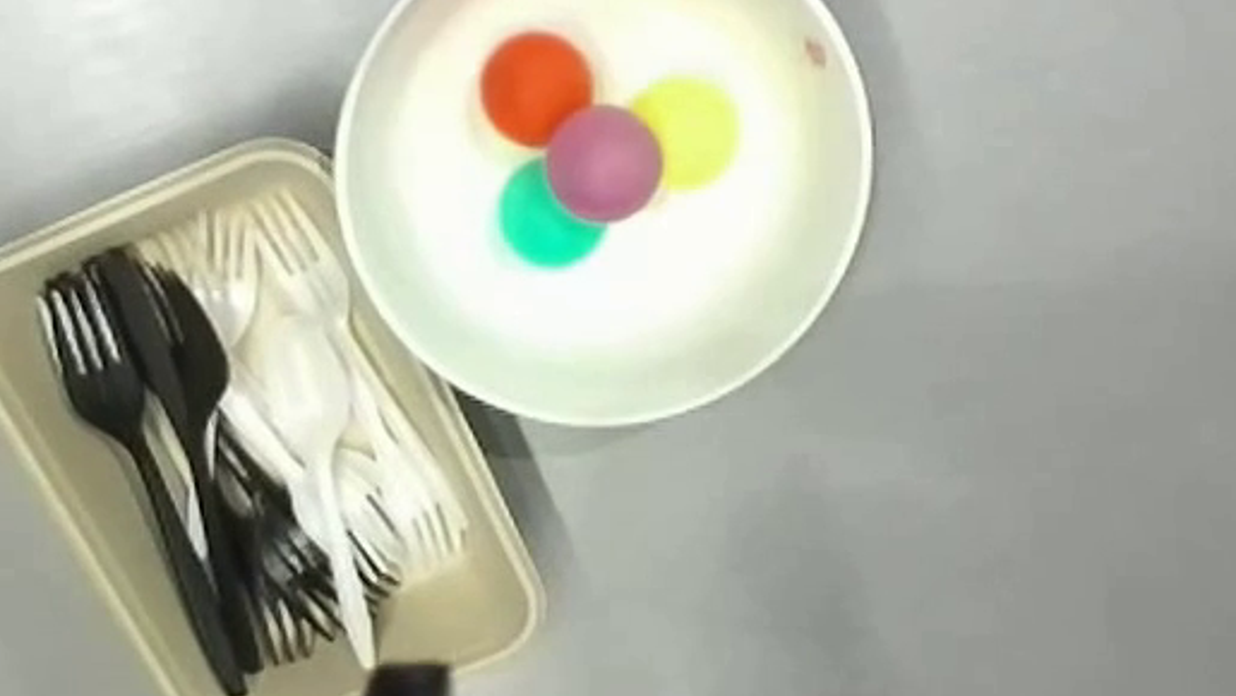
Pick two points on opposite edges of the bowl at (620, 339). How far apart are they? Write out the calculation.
Physical span ~ 18.0 cm
Opposite edges: (337, 163), (870, 163)
Apparent span = 870 - 337 = 533 px
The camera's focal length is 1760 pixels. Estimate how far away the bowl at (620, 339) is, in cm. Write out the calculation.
Depth = focal length * physical span / apparent span = 1760 * 18.0 / 533 = 59.4 cm
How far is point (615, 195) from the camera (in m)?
0.606
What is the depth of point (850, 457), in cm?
70.9
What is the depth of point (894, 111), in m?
0.651
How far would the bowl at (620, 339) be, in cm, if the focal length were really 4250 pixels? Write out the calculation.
Depth = focal length * physical span / apparent span = 4250 * 18.0 / 533 = 143.5 cm
